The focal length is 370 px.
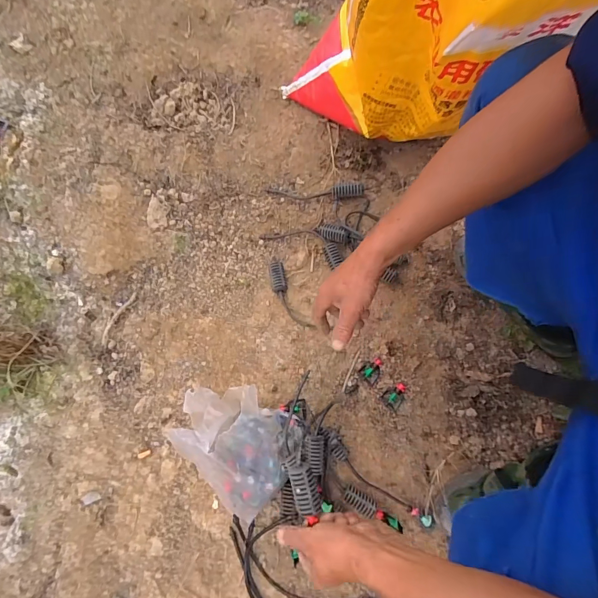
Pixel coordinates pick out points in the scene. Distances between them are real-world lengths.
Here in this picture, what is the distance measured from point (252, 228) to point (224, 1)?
0.51m

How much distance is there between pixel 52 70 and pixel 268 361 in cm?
75.6

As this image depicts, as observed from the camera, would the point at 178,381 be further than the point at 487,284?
Yes

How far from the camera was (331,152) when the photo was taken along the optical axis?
0.75 m

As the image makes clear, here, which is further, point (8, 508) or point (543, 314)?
point (8, 508)

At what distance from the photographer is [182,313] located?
712 mm

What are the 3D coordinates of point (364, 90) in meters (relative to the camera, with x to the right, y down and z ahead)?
(0.101, -0.324, 0.570)

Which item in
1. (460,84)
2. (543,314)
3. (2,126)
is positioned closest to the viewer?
(460,84)

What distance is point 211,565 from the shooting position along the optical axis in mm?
612

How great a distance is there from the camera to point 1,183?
736 mm

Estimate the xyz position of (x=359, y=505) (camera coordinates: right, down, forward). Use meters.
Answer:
(0.098, 0.335, 0.595)

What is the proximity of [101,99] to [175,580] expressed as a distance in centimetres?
92.5

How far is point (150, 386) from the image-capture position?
0.68 metres

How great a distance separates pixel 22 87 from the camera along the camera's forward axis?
76.7cm

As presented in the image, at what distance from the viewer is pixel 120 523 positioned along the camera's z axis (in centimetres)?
63.2

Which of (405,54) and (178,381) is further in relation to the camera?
(178,381)

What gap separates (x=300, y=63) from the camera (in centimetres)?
78.4

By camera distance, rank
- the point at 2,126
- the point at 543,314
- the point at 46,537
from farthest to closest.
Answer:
the point at 2,126, the point at 46,537, the point at 543,314

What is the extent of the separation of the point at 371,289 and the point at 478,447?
401mm

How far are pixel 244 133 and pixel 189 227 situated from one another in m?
0.23

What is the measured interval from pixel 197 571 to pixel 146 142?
81.5cm

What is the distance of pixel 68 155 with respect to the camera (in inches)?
29.63

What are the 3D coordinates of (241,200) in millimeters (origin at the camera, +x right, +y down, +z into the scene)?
(-119, -204, 754)
